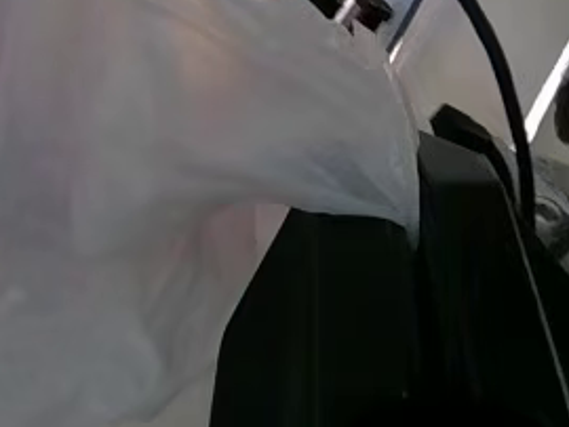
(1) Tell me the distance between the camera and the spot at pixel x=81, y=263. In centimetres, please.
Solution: About 10.1 cm.
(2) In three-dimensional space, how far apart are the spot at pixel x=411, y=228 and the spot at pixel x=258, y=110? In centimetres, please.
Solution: About 2.0 cm.
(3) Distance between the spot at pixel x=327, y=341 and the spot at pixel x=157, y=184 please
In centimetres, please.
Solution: About 3.2 cm.
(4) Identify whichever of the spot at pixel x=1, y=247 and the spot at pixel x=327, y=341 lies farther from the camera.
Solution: The spot at pixel x=1, y=247.
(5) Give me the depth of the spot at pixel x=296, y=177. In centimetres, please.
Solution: About 8.1 cm.
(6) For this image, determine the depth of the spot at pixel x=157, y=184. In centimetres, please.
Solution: About 9.1 cm.
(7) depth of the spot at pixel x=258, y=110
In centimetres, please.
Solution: About 8.4 cm.
